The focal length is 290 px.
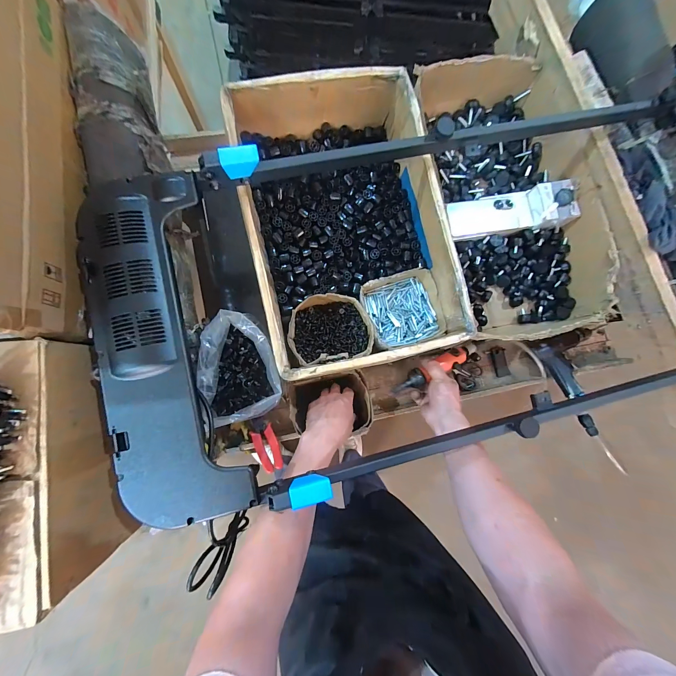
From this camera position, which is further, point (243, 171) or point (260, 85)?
point (260, 85)

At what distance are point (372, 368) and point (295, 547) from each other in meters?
0.384

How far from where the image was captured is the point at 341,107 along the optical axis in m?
0.579

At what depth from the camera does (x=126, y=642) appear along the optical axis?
116.4 centimetres

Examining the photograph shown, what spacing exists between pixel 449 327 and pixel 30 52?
756 mm

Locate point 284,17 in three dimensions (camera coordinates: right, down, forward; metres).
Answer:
(-0.192, -1.144, 1.018)

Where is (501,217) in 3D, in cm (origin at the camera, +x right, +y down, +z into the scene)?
(36.2, -26.8, 63.3)

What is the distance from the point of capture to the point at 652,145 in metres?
0.568

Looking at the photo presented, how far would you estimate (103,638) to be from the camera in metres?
1.160

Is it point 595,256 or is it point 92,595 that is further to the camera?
point 92,595

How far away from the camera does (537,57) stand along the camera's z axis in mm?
612

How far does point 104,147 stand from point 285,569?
0.670 metres

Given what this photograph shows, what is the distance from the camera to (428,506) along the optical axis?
0.993 meters

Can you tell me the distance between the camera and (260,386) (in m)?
0.521

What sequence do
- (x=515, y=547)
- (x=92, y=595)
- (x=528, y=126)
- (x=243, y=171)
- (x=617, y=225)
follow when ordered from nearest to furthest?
1. (x=515, y=547)
2. (x=243, y=171)
3. (x=528, y=126)
4. (x=617, y=225)
5. (x=92, y=595)

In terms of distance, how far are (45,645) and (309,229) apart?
6.232ft

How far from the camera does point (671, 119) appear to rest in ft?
1.755

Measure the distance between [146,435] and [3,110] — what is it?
16.78 inches

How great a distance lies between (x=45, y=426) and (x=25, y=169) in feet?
1.070

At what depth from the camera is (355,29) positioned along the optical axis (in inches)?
39.60

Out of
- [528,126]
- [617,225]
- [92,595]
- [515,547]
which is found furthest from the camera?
[92,595]

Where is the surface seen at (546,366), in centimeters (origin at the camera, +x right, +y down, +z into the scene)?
(49.7, 6.9, 68.0)

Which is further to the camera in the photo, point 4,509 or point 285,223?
point 285,223
